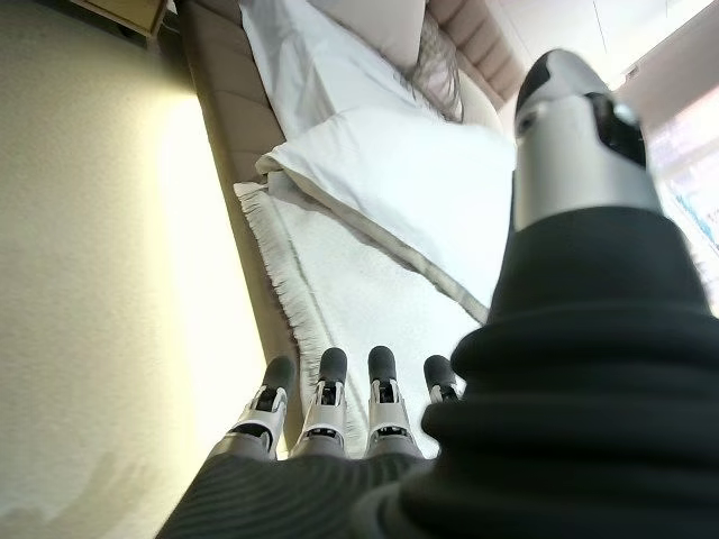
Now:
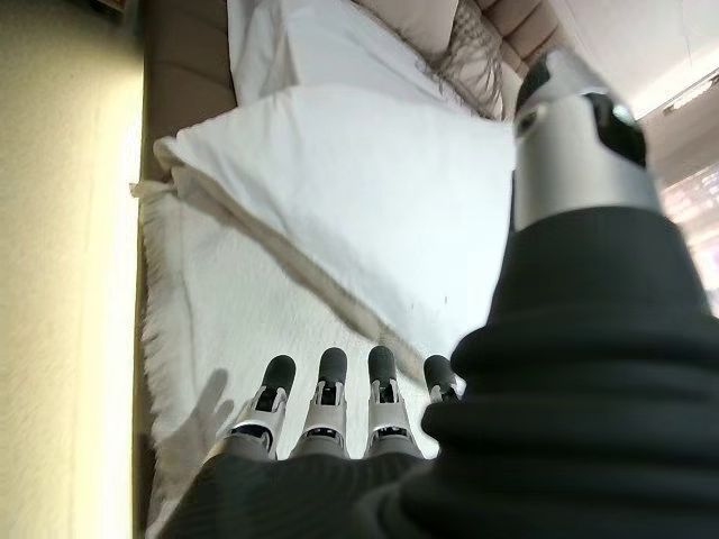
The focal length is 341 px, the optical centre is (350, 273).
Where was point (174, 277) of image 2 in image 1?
[285, 245]
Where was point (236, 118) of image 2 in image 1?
[313, 136]
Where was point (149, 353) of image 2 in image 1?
[281, 292]
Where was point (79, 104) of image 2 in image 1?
[140, 123]
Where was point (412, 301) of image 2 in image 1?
[446, 245]
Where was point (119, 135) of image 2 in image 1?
[175, 146]
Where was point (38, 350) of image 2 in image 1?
[165, 312]
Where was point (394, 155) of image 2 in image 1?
[415, 157]
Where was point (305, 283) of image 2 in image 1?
[372, 242]
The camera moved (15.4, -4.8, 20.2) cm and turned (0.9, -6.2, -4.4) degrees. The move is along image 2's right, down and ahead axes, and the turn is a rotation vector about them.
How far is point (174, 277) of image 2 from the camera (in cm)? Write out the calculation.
Same point in image 1: (285, 245)
Lens distortion: small
Without the rotation = (285, 245) rotated by (-0.9, 6.2, 4.4) degrees = (325, 247)
Disparity in x = 325 - 174 = 151 px
Pixels from centre = 325 - 350 = -25 px
Depth = (focal length · move right - pixels from centre · move ahead) / disparity = (341 · 15.4 - (-25) · 20.2) / 151 = (5251.4 - (-505)) / 151 = 5756.4 / 151 = 38.1 cm
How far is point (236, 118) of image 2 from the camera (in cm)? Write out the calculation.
Same point in image 1: (313, 136)
Lens distortion: small
Without the rotation = (313, 136) rotated by (-0.9, 6.2, 4.4) degrees = (360, 142)
Disparity in x = 360 - 236 = 124 px
Pixels from centre = 360 - 350 = 10 px
Depth = (focal length · move right - pixels from centre · move ahead) / disparity = (341 · 15.4 - 10 · 20.2) / 124 = (5251.4 - 202) / 124 = 5049.4 / 124 = 40.7 cm
